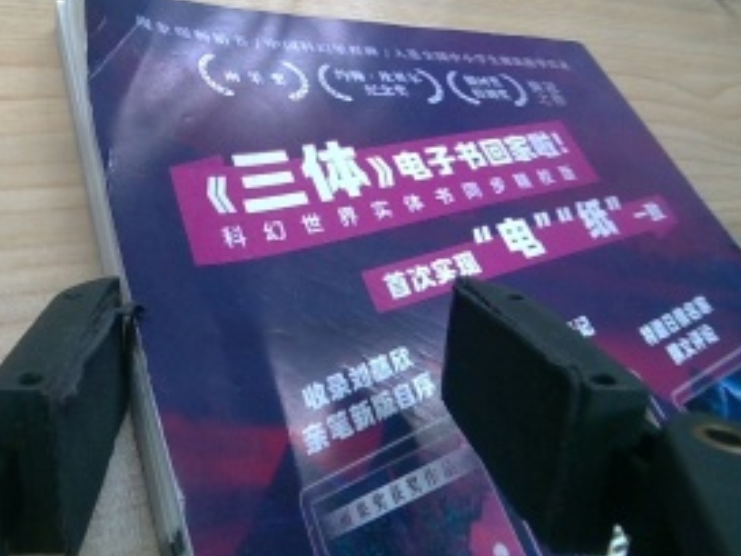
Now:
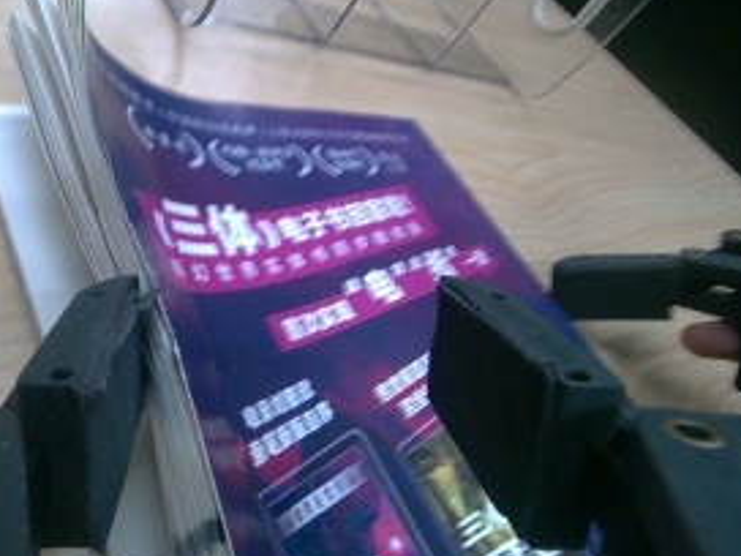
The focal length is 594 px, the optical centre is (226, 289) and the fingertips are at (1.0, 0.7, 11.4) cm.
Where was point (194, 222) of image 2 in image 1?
[278, 170]
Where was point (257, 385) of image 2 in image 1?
[334, 355]
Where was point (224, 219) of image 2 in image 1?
[322, 159]
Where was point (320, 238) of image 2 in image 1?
[445, 178]
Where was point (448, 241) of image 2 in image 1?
[608, 191]
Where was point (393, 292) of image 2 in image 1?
[531, 247]
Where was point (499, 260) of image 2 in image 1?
[678, 216]
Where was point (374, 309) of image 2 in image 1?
[505, 264]
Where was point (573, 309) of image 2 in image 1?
out of view
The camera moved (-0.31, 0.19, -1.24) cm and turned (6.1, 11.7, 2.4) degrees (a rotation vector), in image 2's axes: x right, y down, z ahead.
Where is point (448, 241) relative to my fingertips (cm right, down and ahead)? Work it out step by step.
Same point in image 1: (608, 191)
Lens distortion: small
Without the rotation = (608, 191) rotated by (-6.1, -11.7, -2.4) degrees = (449, 250)
Disparity in y = 250 − 241 = 9 px, too small to triangulate
Depth ≈ 20.5 cm
Right of the camera = (x − centre x) × depth / focal length = (448 − 226) × 20.5 / 594 = 7.7 cm
Down from the camera = (y − centre y) × depth / focal length = (241 − 289) × 20.5 / 594 = -1.7 cm
Offset = (right, down, depth) − fingertips = (7.7, -1.7, 20.5) − (1.0, 0.7, 11.4) = (6.7, -2.4, 9.1) cm
Between the fingers? no
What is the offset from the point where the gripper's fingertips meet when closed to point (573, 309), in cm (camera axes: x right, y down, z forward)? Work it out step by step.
Same point in image 1: out of view, so can't triangulate
Depth ≈ 21.6 cm
Right of the camera = (x − centre x) × depth / focal length = (573 − 226) × 21.6 / 594 = 12.6 cm
Down from the camera = (y − centre y) × depth / focal length = (309 − 289) × 21.6 / 594 = 0.7 cm
Offset = (right, down, depth) − fingertips = (12.6, 0.7, 21.6) − (1.0, 0.7, 11.4) = (11.6, 0.0, 10.2) cm
Between the fingers? no
